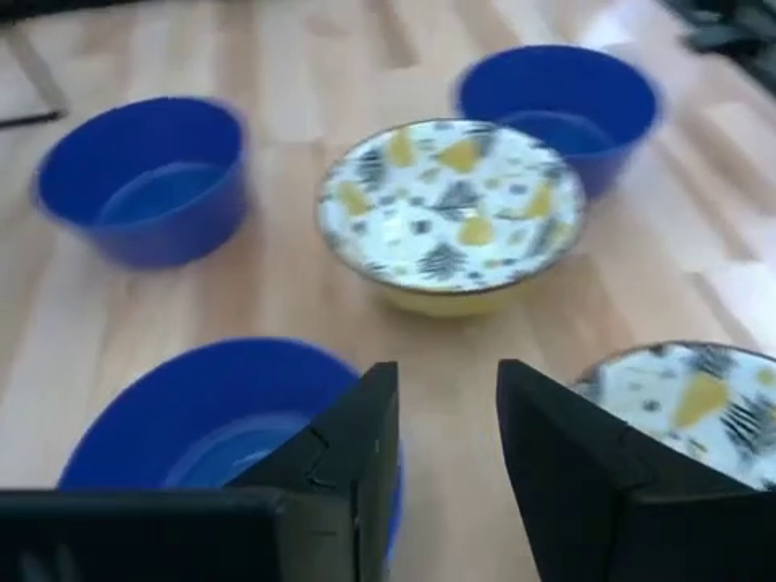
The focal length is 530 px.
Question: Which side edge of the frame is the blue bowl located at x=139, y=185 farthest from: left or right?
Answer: right

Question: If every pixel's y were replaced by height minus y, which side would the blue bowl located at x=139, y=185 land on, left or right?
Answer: left

